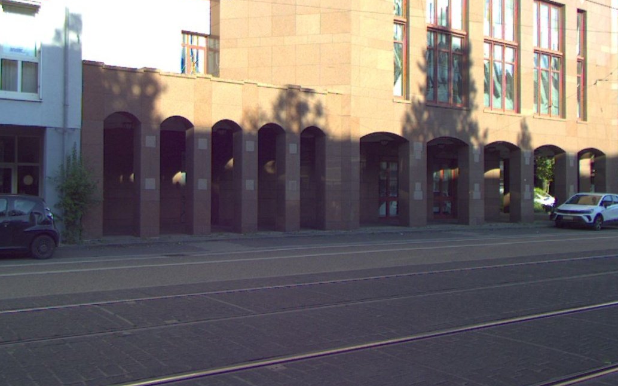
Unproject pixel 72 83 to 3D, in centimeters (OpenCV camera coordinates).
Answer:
(-656, -293, 1553)

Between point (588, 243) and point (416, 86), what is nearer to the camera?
point (588, 243)

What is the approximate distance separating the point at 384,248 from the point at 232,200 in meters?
5.25

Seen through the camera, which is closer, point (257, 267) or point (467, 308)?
point (467, 308)

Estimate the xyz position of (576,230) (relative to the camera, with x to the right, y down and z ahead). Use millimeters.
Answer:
(10739, 1438, 26320)

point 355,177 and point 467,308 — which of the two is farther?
point 355,177

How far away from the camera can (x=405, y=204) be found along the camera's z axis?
24455 mm

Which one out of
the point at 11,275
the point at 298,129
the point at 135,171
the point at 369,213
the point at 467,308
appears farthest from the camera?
the point at 369,213

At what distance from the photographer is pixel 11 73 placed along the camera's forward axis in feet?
48.9

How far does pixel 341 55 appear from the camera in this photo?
21955 mm

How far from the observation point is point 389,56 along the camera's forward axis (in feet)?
77.1

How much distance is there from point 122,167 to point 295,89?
687 centimetres

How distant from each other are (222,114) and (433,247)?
293 inches

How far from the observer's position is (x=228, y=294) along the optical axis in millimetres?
8653

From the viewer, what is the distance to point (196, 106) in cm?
1810

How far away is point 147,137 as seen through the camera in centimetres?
1704

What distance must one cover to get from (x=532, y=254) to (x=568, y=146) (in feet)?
62.1

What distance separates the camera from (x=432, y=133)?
25.3 m

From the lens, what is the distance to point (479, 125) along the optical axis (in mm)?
27385

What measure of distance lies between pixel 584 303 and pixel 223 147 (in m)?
15.6

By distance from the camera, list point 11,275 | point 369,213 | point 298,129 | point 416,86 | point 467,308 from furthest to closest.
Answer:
point 369,213 > point 416,86 > point 298,129 > point 11,275 > point 467,308

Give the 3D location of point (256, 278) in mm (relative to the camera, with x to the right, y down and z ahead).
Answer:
(-977, 1511, 10864)

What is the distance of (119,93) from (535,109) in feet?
70.3
